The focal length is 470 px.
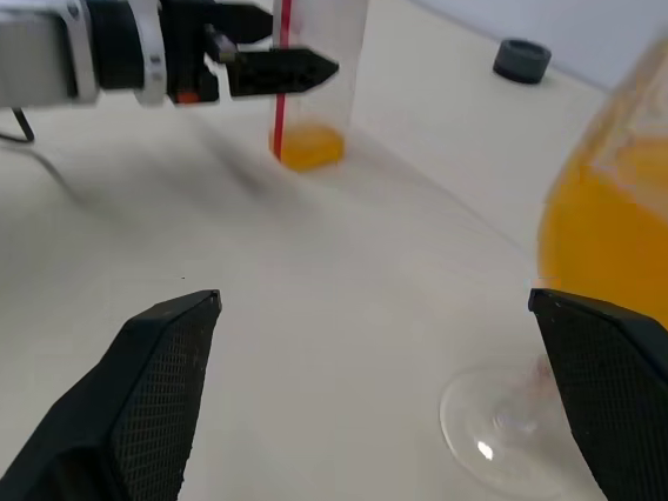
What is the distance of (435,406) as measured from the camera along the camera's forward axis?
0.22m

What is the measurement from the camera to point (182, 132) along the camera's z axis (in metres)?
0.37

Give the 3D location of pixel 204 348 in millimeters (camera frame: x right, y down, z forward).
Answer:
(-26, 20, 91)

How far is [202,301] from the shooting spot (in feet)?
0.29

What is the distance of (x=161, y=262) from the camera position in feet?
0.85

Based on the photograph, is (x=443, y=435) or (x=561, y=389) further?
(x=443, y=435)

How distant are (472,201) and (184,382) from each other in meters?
0.31

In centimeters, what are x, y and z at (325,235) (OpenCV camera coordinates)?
(-0.5, -0.9, 29.7)

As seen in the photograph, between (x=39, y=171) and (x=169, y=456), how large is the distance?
0.984ft

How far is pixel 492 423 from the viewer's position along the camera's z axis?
213mm

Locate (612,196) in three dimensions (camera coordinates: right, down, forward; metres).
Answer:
(0.075, -0.014, 0.125)

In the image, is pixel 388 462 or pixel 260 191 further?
pixel 260 191

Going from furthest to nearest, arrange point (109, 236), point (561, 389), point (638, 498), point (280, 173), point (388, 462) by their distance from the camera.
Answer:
1. point (280, 173)
2. point (109, 236)
3. point (388, 462)
4. point (561, 389)
5. point (638, 498)

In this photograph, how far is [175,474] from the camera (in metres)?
0.07

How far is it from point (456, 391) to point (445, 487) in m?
0.05

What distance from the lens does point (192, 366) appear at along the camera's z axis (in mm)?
83

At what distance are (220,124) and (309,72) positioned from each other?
0.12 m

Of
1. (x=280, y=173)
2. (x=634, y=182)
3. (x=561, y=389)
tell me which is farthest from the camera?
(x=280, y=173)

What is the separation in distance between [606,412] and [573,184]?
0.261ft

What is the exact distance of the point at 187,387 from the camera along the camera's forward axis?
0.08 meters

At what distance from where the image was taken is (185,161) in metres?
0.34

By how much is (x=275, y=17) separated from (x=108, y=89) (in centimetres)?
10.9

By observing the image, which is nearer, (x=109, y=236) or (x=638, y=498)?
(x=638, y=498)
